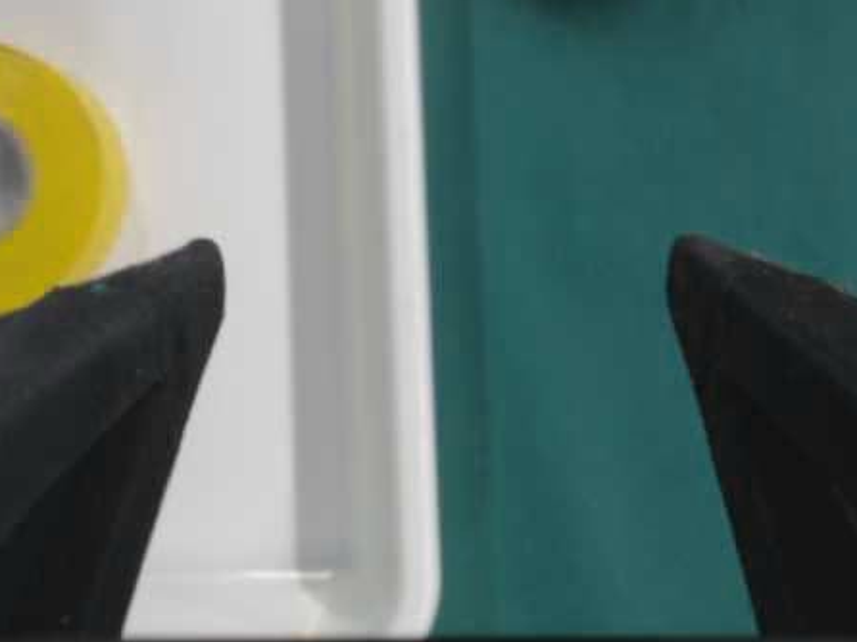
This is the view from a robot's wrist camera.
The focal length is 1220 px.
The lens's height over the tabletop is 340 mm.
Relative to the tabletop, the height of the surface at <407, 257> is 43 mm.
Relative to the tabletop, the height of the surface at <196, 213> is 0 mm.
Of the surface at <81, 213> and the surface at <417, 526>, the surface at <81, 213> is lower.
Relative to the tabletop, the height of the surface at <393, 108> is 42 mm.
